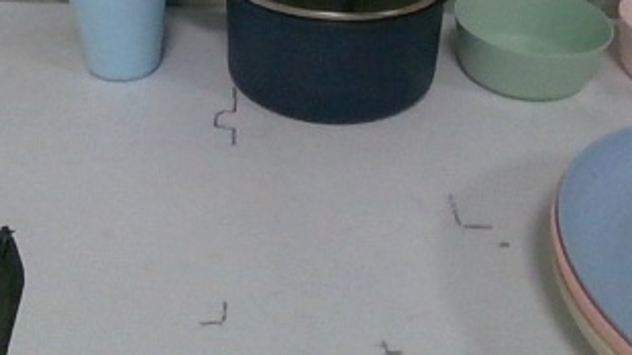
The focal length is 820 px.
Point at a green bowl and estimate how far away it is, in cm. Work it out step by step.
Location: (557, 33)
Edges: (457, 41), (610, 41)
Size in the image = 610 - 457 = 153 px
Real size: about 11.2 cm
Depth = focal length * real size / size in the image = 820 * 11.2 / 153 = 60.0 cm
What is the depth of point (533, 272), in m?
0.455
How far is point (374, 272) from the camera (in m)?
0.453
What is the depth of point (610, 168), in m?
0.479
